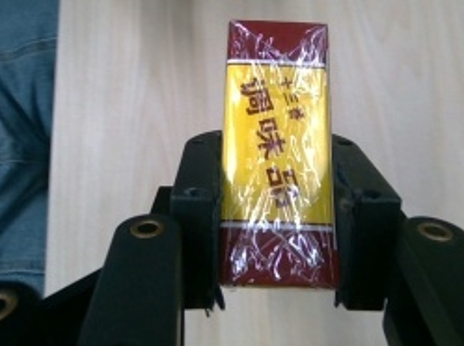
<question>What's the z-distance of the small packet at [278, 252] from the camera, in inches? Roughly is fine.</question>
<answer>3 inches</answer>
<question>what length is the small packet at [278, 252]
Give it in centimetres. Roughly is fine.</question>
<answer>6 centimetres</answer>
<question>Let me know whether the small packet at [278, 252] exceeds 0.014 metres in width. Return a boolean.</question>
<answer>true</answer>
